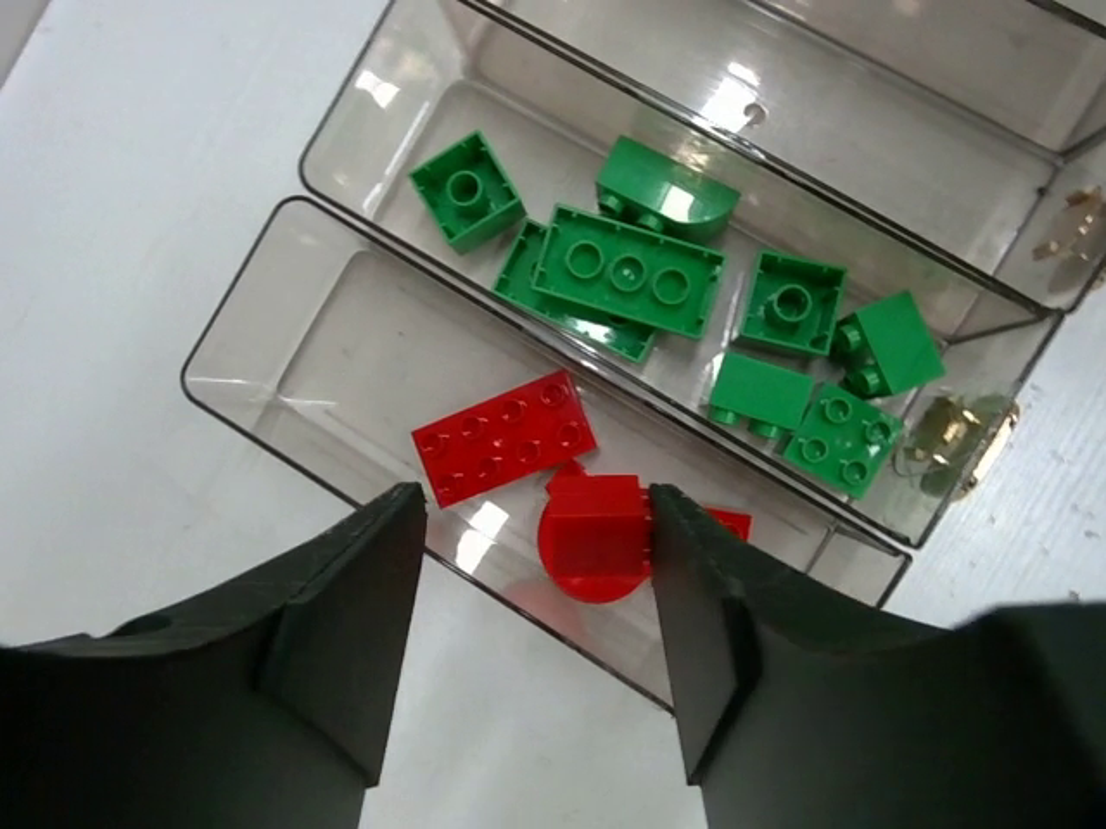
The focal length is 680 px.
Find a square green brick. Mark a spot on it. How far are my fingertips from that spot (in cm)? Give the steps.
Where the fingertips would meet: at (531, 497), depth ≈ 14.9 cm
Square green brick: at (797, 292), depth ≈ 23.7 cm
Forward = object depth - fingertip depth = 23.7 - 14.9 = 8.8 cm
Right of the fingertips ≈ 9.0 cm
Down from the fingertips ≈ -6.3 cm
Total distance = √(forward² + right² + down²) = √(8.8² + 9.0² + (-6.3)²) = 14.1 cm
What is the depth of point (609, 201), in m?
0.237
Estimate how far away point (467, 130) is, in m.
0.273
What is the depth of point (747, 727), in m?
0.073
